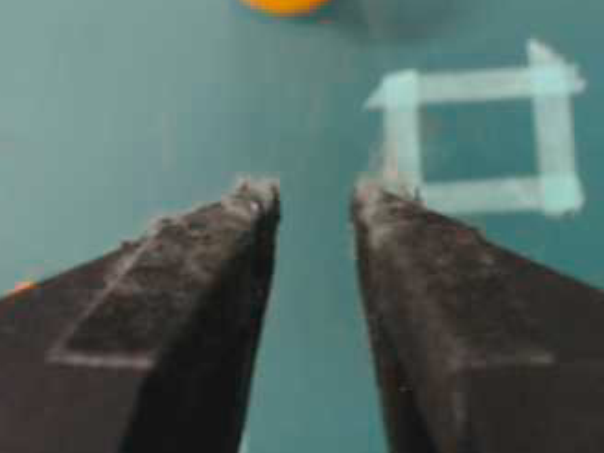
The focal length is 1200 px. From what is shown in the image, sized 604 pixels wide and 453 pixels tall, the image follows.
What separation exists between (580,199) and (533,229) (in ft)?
0.92

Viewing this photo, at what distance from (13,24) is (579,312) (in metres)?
0.41

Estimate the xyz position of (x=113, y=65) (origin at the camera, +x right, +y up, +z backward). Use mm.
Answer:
(-73, 62, -461)

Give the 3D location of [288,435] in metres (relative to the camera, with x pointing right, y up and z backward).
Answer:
(-0.004, -0.065, -0.379)

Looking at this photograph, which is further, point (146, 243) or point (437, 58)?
point (437, 58)

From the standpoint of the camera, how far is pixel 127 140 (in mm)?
443

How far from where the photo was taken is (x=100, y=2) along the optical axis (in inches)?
18.74

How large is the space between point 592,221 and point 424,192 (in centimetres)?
5.7

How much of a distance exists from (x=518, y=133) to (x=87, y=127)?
16.0 cm

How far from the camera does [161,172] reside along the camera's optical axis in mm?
434

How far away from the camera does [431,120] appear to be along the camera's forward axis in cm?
42.2

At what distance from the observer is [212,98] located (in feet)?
1.46

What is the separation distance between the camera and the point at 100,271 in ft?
0.42

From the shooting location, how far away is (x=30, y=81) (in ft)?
1.52

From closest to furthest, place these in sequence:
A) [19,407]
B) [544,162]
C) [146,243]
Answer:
[19,407]
[146,243]
[544,162]

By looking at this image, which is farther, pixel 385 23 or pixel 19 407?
pixel 385 23

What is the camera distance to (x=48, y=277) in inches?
4.49

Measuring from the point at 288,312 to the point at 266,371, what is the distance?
0.02m

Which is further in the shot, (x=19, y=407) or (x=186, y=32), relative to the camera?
(x=186, y=32)

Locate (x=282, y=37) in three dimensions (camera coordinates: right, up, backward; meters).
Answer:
(-0.007, 0.071, -0.450)

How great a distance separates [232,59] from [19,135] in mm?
86

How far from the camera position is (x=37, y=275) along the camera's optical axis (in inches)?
4.49

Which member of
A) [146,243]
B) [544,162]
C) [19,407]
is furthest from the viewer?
[544,162]
